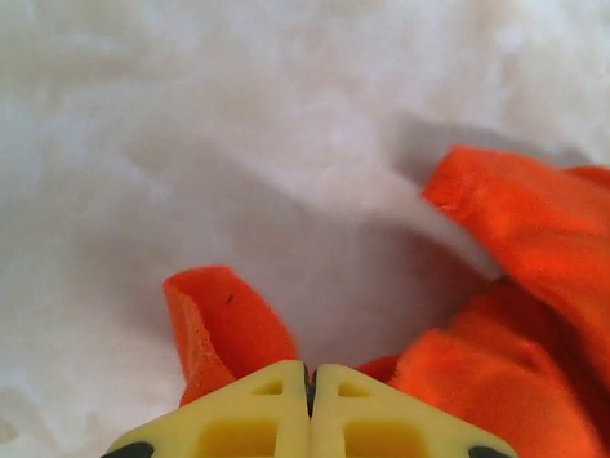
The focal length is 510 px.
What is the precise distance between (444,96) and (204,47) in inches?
4.27

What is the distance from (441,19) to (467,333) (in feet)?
0.461

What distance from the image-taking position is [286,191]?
0.576ft

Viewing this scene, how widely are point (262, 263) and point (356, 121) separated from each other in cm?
6.8

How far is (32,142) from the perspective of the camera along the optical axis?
138 mm

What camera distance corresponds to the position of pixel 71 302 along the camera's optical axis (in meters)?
0.139

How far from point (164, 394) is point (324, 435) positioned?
93mm

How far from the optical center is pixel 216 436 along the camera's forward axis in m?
0.073

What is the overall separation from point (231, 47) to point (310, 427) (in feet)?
0.453

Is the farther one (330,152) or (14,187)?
(330,152)

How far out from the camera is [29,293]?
13.4cm

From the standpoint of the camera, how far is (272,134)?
0.176m

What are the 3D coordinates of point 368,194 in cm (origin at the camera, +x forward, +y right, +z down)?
(19.2, 2.4, -1.3)

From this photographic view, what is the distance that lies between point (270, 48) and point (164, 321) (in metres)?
0.100

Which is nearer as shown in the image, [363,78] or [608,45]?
[363,78]

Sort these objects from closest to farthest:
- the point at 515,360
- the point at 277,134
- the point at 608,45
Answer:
the point at 515,360, the point at 277,134, the point at 608,45

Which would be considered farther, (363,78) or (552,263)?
(363,78)

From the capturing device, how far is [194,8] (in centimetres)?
16.6

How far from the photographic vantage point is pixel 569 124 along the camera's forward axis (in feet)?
0.863

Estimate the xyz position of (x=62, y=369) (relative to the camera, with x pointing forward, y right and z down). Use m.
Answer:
(0.136, -0.064, 0.037)

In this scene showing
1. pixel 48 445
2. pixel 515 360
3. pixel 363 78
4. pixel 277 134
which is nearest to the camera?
pixel 48 445

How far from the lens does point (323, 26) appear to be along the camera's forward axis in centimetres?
19.2

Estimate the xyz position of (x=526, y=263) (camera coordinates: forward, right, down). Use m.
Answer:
(0.174, 0.076, 0.012)
